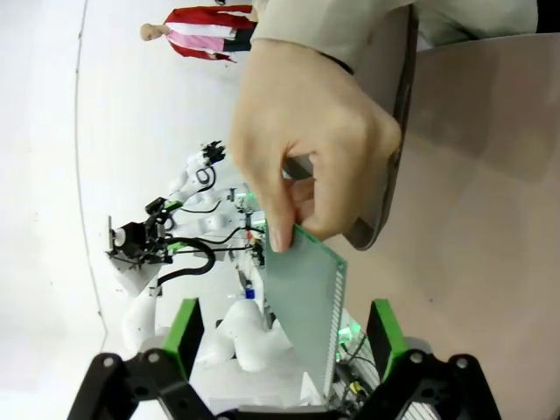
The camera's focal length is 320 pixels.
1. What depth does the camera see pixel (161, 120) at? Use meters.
2.765 meters
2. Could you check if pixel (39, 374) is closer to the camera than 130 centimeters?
no
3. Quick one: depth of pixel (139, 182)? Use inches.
113.3 inches
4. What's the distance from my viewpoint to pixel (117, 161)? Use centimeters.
274.5 centimeters
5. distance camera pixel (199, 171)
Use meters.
1.950 meters
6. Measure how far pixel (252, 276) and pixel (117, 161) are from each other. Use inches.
68.3 inches
